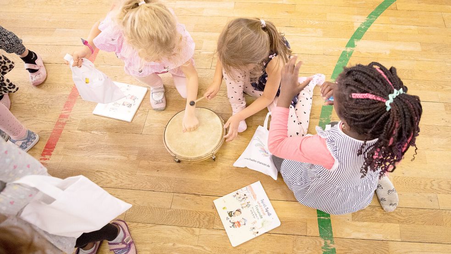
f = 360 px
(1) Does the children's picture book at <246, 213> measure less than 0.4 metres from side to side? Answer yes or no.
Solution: Yes.
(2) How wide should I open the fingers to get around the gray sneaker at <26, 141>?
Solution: Something like 0.08 metres.
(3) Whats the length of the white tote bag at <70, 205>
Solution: It comes to about 0.32 metres.
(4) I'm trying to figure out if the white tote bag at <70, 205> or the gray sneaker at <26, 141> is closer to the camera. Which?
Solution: Going with the white tote bag.
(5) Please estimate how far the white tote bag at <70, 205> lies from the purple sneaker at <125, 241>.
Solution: Close to 0.43 metres.
